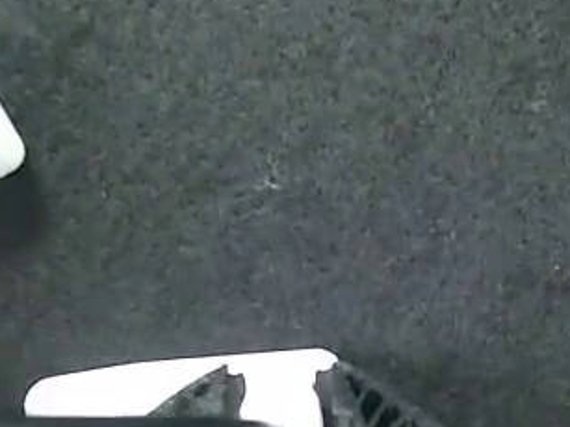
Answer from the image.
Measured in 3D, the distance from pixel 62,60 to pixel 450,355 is 8.6 cm.
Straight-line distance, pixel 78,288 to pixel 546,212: 8.2 cm.
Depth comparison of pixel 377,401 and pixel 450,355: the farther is pixel 450,355.
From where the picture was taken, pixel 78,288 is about 14.7 cm away.
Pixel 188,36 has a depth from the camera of 15.5 cm.
